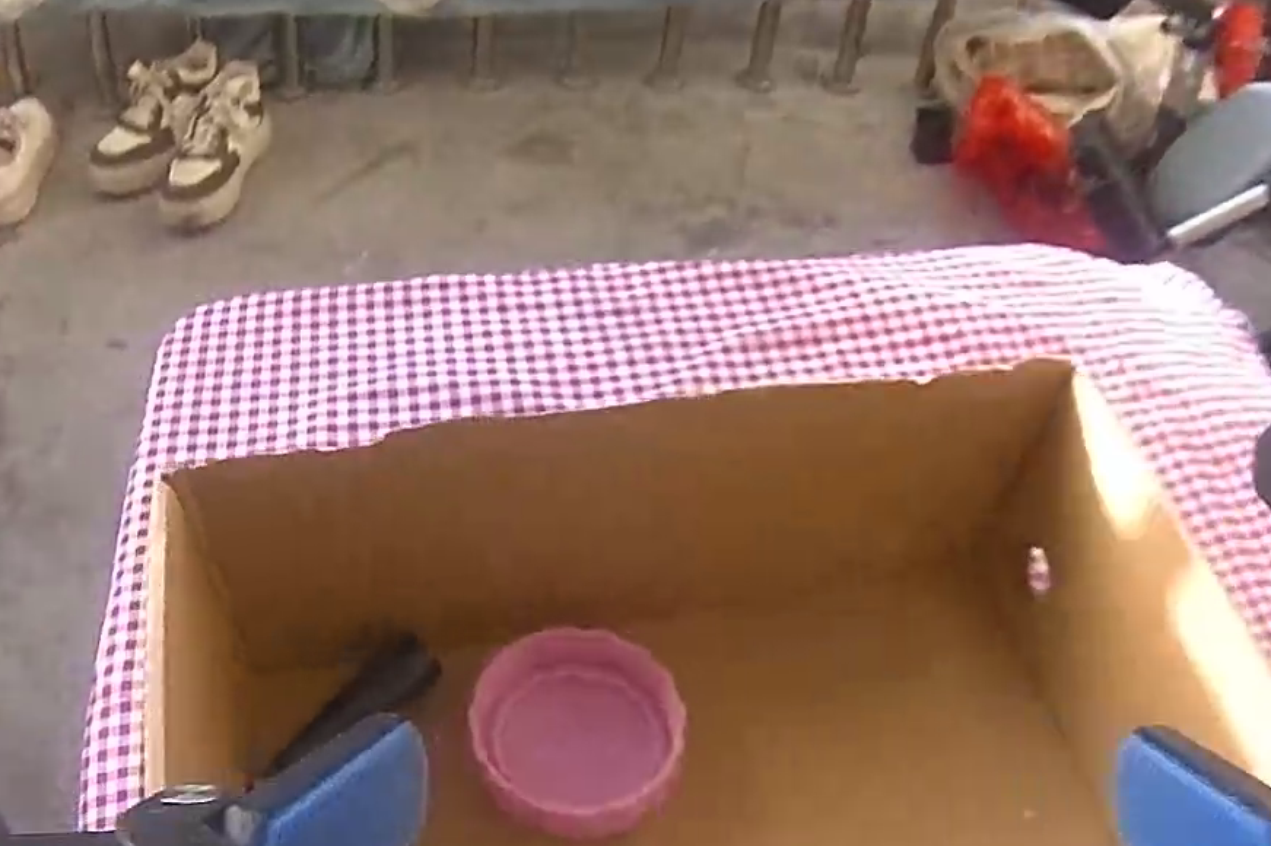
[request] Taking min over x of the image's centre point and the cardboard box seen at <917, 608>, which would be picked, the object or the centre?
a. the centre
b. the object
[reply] a
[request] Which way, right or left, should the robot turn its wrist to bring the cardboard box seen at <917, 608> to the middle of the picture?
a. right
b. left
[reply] a
